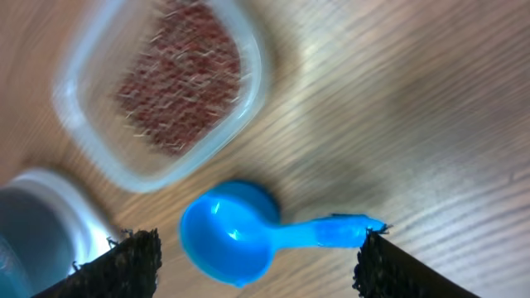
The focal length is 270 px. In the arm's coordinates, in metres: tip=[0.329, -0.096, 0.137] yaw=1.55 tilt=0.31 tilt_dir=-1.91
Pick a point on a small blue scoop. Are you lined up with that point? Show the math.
Small blue scoop: at (234, 235)
Where the gripper would land: (314, 134)
Error right in the image ≈ -0.066 m
Error up in the image ≈ -0.100 m
Image right, in the arm's axes = (cos(yaw), sin(yaw)) = (cos(1.55), sin(1.55)) = (0.021, 1.000)
Image up, in the arm's axes = (-sin(yaw), cos(yaw)) = (-1.000, 0.021)
Move = error right × image right + error up × image up = -0.066 × (0.021, 1.000) + (-0.100) × (-1.000, 0.021) = (0.099, -0.068) m
Target = tip + move = (0.329, -0.096) + (0.099, -0.068) = (0.428, -0.164) m
Length of the move = √(0.099² + (-0.068)²) = 0.120 m
Lined up (within 0.02 m)? 0.120 ≥ 0.02, so no
